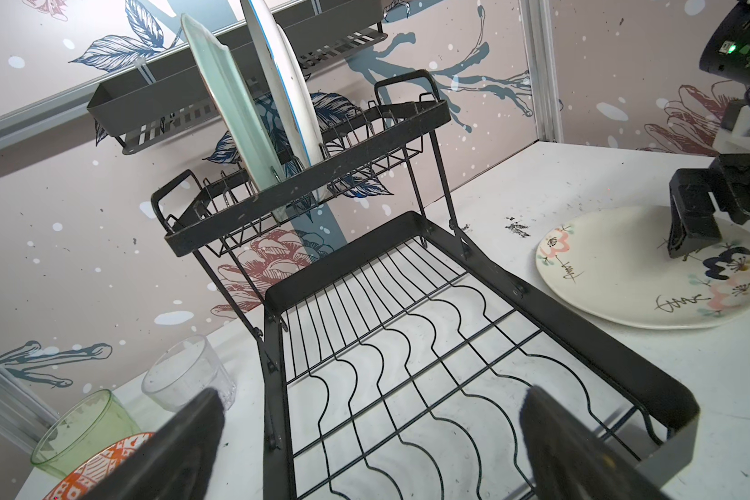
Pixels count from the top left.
**Rotate the picture 90 degrees anticlockwise: which edge, bottom or top, is the flowered plate at (x=81, y=483) now closer to?**
Bottom.

**Which edge of the photo, right or left, is the flowered plate at (x=81, y=483) farther from?**
Right.

